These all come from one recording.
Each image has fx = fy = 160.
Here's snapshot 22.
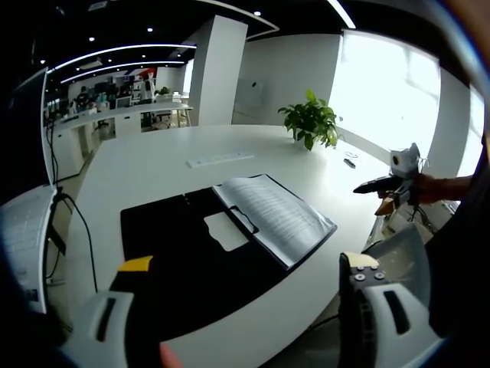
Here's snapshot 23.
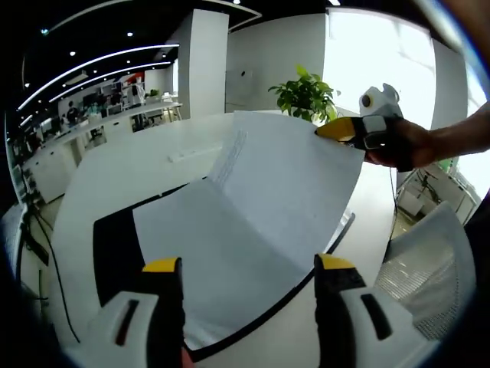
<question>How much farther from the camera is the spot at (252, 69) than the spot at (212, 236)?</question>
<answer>2.415 meters</answer>
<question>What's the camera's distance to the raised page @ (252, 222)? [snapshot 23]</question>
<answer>0.265 meters</answer>
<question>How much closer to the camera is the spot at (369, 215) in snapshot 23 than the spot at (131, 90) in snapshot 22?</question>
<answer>2.762 meters</answer>
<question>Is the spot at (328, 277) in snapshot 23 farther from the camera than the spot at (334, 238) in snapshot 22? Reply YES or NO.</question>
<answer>NO</answer>
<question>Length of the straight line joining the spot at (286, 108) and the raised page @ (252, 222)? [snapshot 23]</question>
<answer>0.757 meters</answer>
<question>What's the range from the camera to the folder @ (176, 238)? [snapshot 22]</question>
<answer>0.295 meters</answer>
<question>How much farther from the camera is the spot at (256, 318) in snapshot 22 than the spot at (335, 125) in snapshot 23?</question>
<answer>0.031 meters</answer>
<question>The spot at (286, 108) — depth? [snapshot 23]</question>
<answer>0.810 meters</answer>
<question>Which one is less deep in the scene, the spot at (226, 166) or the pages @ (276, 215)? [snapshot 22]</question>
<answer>the pages @ (276, 215)</answer>
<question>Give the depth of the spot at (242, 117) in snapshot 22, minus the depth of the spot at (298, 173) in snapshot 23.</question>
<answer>3.425 meters</answer>
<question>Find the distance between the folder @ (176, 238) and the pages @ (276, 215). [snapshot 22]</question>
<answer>0.233 meters</answer>
